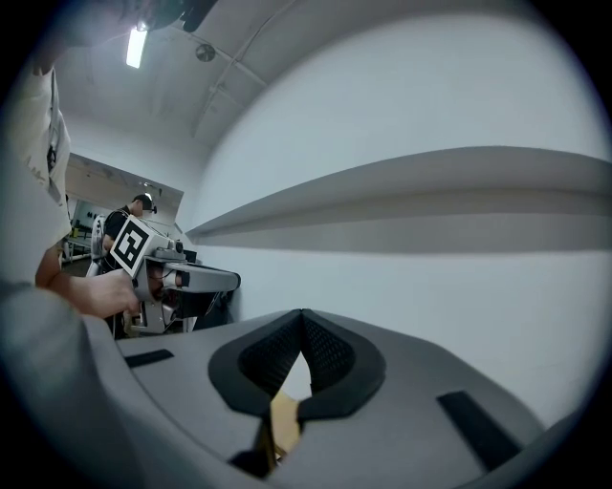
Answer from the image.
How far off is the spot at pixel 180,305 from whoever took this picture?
7.1 in
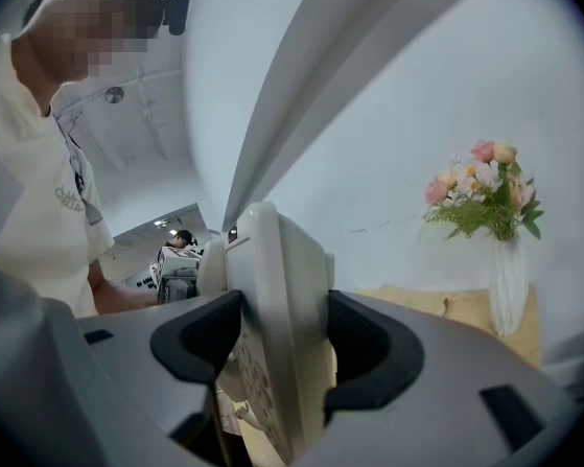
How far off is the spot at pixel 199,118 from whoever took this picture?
41.3 in
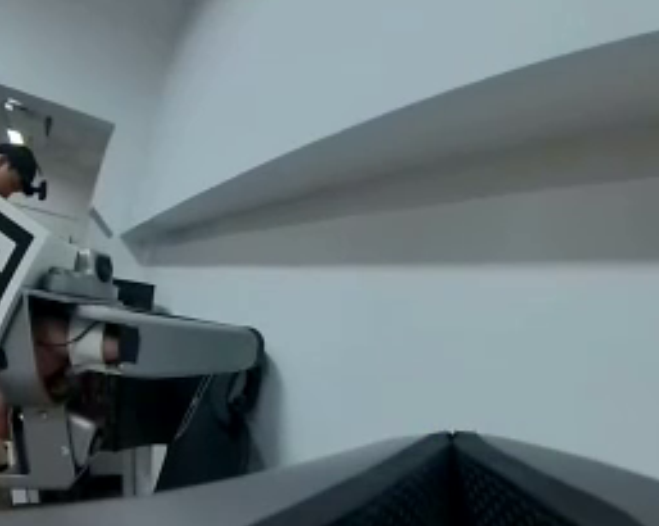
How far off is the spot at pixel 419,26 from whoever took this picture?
17.2 in
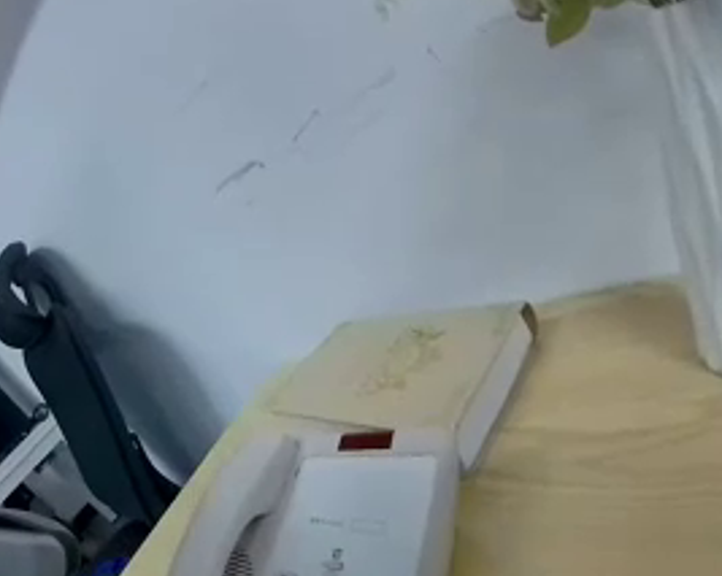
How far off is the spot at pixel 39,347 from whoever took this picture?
28.2 in
